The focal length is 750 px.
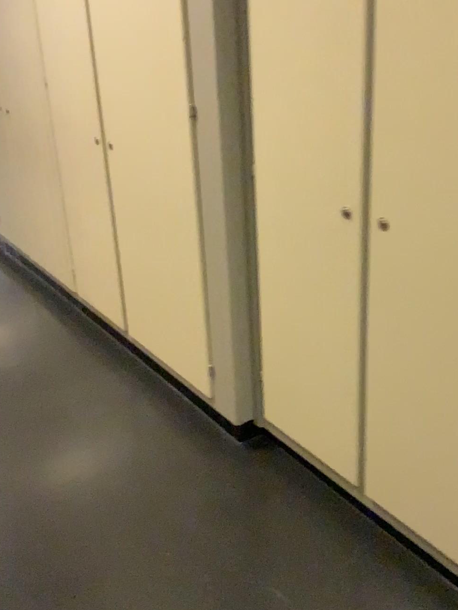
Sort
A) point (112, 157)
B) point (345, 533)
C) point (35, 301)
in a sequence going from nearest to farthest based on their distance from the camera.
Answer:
point (345, 533), point (112, 157), point (35, 301)

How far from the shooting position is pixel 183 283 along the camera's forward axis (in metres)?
2.61

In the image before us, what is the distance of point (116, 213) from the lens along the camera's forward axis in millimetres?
3011

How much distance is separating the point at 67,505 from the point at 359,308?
1125 millimetres

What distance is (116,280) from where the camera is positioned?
319 centimetres

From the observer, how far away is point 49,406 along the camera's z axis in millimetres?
2935

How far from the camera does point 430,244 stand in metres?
1.66

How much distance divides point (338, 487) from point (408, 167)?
3.56 ft

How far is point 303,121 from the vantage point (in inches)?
76.6

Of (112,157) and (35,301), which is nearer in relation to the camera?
(112,157)

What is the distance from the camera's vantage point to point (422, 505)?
190 centimetres

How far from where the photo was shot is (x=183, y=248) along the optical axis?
2.54 m

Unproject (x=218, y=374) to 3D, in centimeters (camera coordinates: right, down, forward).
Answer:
(-3, 24, 256)

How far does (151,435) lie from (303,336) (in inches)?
31.6

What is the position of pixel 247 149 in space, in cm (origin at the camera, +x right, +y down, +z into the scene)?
(5, -45, 217)

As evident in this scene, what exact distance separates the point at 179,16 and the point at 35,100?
160cm

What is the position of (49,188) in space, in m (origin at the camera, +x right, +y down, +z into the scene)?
(-0.87, -0.57, 3.66)

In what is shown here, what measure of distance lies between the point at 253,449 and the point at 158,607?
0.75 m

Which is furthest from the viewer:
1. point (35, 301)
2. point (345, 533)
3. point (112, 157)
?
point (35, 301)

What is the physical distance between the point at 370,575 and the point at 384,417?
16.8 inches

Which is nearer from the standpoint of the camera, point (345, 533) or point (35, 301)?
point (345, 533)

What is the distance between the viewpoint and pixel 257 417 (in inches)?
99.5

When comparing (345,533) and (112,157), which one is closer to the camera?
(345,533)
